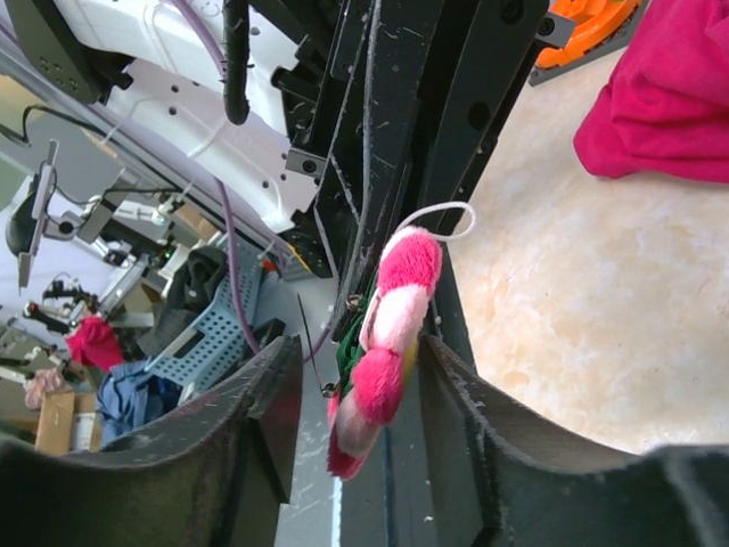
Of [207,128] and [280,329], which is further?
[280,329]

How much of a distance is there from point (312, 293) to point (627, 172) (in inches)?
18.70

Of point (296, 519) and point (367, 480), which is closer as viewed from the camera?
point (367, 480)

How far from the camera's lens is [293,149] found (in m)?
0.208

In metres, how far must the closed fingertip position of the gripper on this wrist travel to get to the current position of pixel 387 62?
0.088

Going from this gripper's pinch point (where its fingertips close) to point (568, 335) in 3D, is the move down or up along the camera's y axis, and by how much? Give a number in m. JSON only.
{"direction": "down", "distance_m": 0.023}

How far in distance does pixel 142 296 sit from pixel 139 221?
197.1 centimetres

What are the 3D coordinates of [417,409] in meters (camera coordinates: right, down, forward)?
(0.046, 0.118, 0.426)

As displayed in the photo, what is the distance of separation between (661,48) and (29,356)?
362.7 cm

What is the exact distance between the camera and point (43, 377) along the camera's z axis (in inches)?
113.87

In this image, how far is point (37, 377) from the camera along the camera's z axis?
289.3cm

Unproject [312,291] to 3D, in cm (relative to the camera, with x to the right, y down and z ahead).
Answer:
(-7.8, 2.7, 75.3)

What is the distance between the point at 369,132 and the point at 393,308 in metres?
0.067

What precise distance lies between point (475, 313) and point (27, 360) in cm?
339.9

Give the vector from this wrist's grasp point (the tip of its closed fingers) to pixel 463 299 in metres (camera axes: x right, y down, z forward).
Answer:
(0.097, 0.003, 0.322)

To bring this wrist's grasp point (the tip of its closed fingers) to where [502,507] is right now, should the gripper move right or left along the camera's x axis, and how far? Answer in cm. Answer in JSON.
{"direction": "right", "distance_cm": 2.0}

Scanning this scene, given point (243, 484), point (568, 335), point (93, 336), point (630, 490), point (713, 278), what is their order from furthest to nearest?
point (93, 336) → point (568, 335) → point (713, 278) → point (243, 484) → point (630, 490)

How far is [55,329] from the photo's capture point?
2803 millimetres

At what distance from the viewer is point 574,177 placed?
44.6 centimetres

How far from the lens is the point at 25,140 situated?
822 millimetres

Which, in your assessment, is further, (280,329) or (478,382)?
(280,329)

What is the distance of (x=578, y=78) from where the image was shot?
53.7cm

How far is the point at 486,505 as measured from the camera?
2.83 inches

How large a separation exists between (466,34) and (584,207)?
11.67 inches

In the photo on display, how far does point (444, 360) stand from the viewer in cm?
11.8

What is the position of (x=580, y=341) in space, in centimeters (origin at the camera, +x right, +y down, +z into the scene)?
(15.2, 4.8, 34.3)

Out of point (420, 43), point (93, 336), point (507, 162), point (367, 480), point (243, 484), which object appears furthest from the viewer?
point (93, 336)
